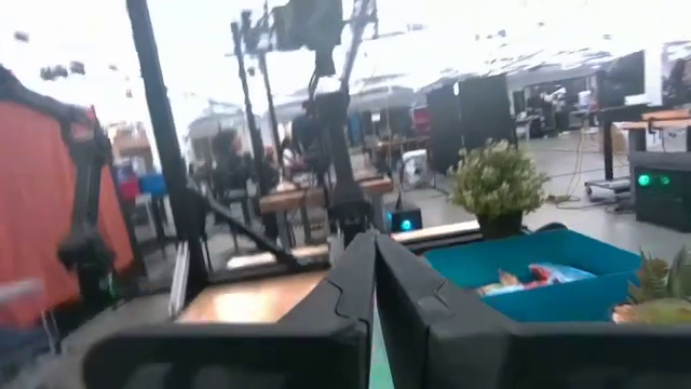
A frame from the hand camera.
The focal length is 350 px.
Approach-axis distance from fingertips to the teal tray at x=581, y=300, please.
Measured along the approach axis, the fingertips are short of the teal tray at x=581, y=300 by 257 millimeters.
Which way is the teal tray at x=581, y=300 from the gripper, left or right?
The lateral correction needed for the teal tray at x=581, y=300 is to the right.
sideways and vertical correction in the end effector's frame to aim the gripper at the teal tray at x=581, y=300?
The alignment correction needed for the teal tray at x=581, y=300 in the tool frame is 277 millimeters right and 215 millimeters down.
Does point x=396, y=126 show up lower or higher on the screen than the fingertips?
Point x=396, y=126 is higher in the frame.
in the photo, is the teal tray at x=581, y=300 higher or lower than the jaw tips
In the photo, the teal tray at x=581, y=300 appears lower than the jaw tips.
